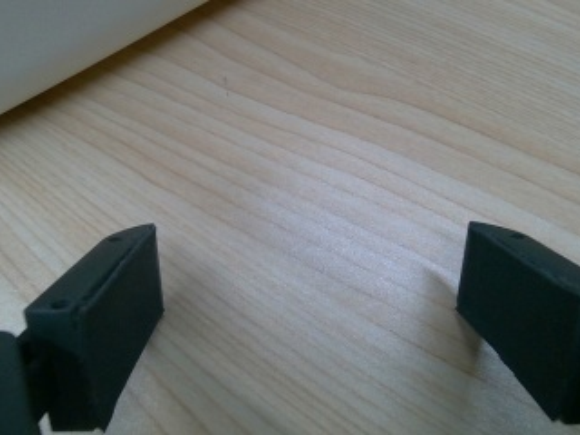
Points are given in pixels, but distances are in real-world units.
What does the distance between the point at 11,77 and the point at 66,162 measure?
0.094 feet

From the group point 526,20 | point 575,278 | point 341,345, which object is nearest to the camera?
point 575,278

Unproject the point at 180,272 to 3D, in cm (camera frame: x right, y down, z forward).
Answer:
(-3.0, 1.5, 10.6)

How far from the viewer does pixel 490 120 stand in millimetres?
136

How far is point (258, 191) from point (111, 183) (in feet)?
0.15

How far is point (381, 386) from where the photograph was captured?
95 mm

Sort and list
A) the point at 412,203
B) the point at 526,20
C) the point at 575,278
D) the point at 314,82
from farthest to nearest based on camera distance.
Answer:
1. the point at 526,20
2. the point at 314,82
3. the point at 412,203
4. the point at 575,278

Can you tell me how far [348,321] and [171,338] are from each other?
4.5 centimetres

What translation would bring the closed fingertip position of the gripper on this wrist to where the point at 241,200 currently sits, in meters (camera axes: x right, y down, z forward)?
(-0.020, -0.012, 0.006)

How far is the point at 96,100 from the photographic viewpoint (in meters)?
0.14

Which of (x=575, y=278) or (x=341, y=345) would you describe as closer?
(x=575, y=278)

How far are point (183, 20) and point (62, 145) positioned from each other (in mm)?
71

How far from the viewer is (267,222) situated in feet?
0.38

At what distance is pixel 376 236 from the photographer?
0.373 feet

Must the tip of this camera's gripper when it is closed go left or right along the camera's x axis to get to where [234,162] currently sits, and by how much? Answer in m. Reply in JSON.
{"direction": "left", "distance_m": 0.023}

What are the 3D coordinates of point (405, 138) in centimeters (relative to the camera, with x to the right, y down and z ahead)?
(3.8, -2.6, 13.1)

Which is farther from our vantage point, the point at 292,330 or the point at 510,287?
the point at 292,330

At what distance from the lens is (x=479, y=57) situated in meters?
0.15

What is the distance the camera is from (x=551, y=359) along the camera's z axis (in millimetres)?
67

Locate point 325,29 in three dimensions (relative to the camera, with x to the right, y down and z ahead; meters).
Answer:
(0.014, -0.074, 0.156)

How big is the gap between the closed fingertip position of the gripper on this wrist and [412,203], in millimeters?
34

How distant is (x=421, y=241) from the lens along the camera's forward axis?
4.47 inches

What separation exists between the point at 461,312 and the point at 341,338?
3.2 cm

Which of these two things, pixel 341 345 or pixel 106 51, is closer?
pixel 341 345

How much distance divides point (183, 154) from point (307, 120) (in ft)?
0.14

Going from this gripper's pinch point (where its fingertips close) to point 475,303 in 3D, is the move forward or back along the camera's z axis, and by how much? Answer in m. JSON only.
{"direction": "back", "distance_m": 0.027}

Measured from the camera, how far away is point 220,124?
0.13 meters
